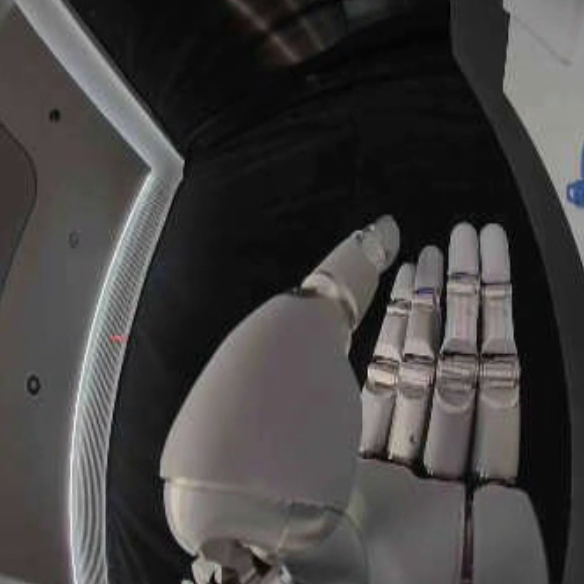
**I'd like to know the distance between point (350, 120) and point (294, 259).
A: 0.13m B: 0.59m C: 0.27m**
B: 0.59m

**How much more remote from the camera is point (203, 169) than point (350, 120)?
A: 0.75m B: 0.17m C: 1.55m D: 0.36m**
A: 0.75m

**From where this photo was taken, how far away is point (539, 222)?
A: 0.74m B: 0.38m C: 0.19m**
C: 0.19m

